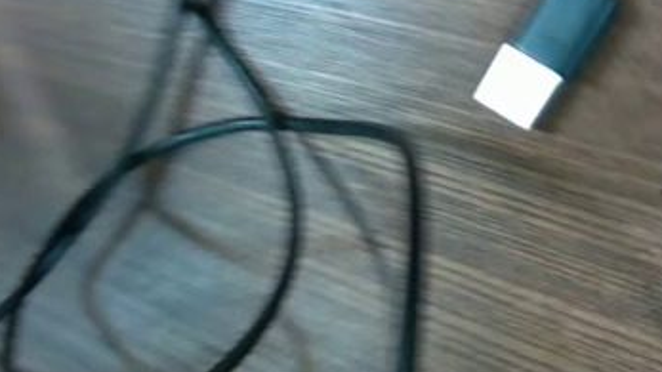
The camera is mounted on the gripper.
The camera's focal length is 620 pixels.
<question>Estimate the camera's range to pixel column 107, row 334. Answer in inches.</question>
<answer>7.8 inches</answer>
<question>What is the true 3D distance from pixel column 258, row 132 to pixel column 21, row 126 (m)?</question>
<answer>0.090 meters</answer>
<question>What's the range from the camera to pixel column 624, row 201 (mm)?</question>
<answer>122 millimeters</answer>
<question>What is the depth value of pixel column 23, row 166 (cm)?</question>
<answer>20.3 centimeters</answer>
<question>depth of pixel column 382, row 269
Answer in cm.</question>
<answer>14.9 centimeters</answer>
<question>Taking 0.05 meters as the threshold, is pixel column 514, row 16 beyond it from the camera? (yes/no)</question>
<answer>yes</answer>
